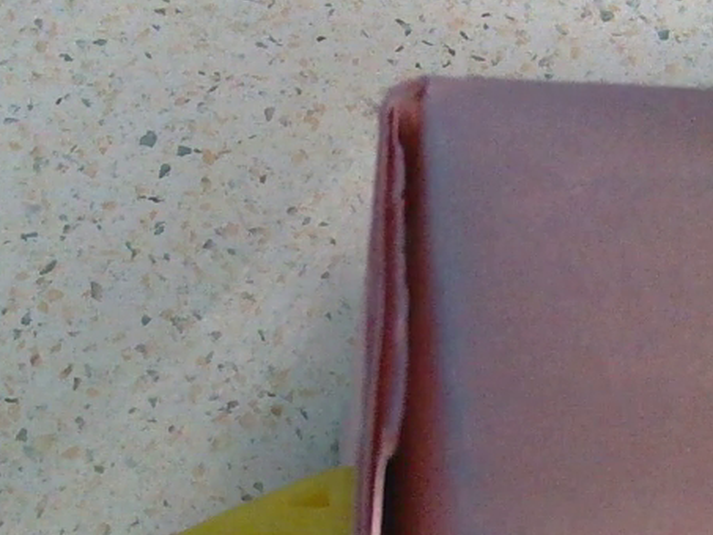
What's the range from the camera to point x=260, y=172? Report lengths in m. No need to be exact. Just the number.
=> 0.15
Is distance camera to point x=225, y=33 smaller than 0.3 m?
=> yes
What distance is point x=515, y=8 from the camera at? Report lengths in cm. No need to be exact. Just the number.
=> 17
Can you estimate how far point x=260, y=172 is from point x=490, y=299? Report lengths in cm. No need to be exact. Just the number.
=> 10
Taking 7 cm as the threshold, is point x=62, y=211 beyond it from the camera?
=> yes
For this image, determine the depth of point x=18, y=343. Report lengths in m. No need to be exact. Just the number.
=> 0.13
